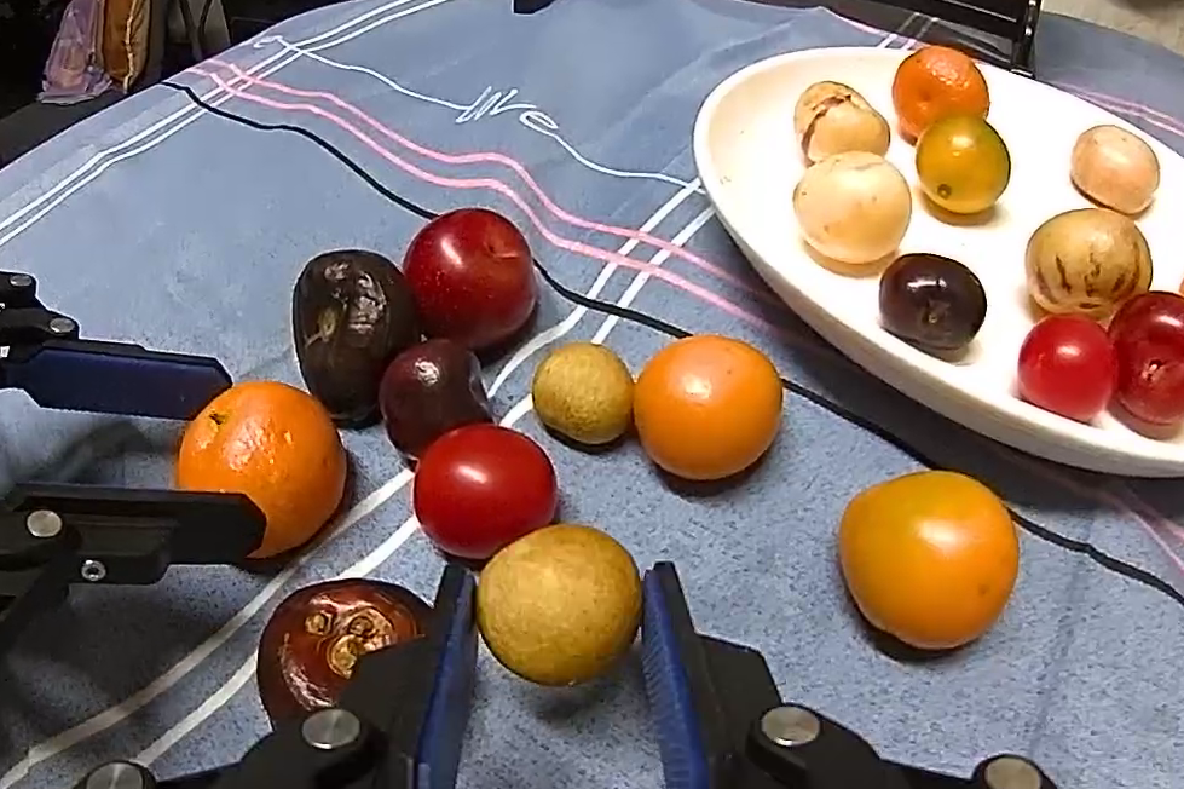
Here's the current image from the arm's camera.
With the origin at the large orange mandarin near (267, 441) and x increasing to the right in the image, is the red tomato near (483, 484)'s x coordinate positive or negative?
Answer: Positive.
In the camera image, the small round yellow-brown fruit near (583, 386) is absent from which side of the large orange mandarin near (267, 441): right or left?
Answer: Left.
